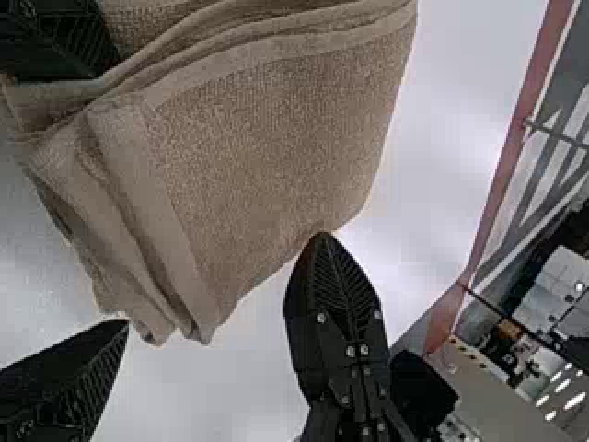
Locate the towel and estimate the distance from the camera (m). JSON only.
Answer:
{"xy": [275, 139], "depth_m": 0.208}

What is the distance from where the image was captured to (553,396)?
6305 millimetres

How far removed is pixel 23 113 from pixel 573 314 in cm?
948.0

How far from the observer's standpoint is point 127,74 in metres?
0.153

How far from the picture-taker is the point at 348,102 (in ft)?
0.708

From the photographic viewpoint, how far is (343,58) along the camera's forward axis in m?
0.193

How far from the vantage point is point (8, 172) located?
0.548ft

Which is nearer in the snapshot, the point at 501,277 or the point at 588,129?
the point at 588,129

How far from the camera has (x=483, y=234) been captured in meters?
4.281

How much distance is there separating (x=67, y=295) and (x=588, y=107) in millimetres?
5122

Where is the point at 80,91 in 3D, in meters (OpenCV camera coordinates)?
(-0.080, -0.048, 0.146)

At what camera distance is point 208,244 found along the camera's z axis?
8.28 inches

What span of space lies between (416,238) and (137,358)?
0.385m

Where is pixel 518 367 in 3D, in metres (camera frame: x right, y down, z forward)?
(3.682, 2.415, 6.596)

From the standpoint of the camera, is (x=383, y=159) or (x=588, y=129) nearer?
(x=383, y=159)

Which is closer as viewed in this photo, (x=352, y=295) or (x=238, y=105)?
(x=238, y=105)

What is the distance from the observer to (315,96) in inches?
8.01

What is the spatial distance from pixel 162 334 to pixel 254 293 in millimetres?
143
